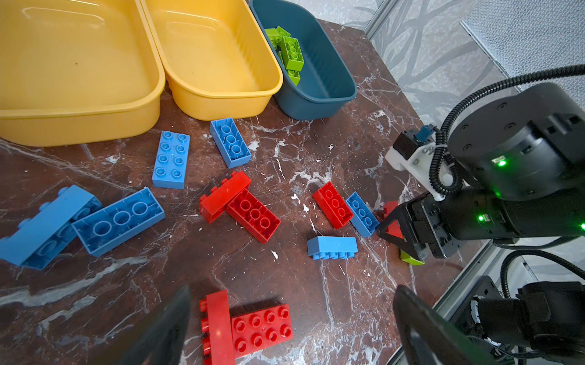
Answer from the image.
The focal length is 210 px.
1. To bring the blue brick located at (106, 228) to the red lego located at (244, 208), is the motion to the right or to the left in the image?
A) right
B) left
A
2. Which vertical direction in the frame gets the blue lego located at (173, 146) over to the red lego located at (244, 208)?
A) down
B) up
A
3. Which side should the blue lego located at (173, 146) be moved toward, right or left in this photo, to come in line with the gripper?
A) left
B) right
B
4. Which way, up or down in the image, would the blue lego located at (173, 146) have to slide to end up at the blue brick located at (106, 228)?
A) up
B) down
B
